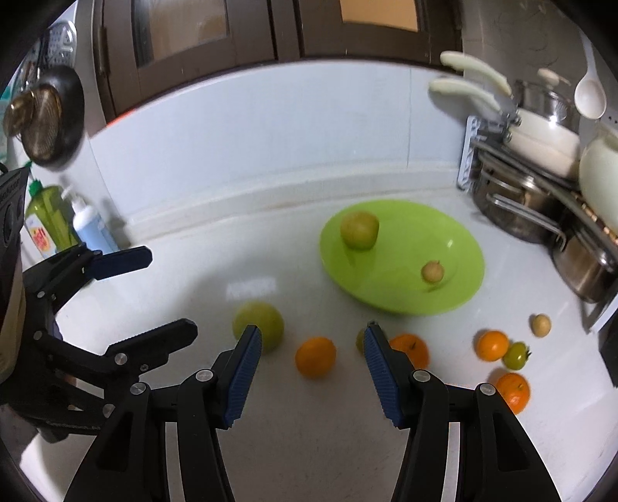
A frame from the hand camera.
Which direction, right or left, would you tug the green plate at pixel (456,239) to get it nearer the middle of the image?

left

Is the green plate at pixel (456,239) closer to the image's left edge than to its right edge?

no

